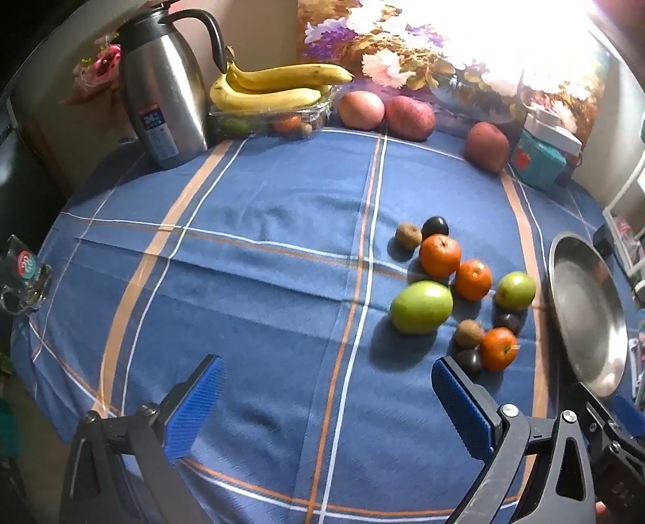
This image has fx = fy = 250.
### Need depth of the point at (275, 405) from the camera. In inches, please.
6.7

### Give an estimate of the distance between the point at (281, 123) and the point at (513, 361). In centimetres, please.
41.8

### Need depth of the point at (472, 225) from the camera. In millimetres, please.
248

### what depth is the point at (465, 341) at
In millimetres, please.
178

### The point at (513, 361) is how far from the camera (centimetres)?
18.1

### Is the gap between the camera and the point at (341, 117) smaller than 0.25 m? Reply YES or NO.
NO

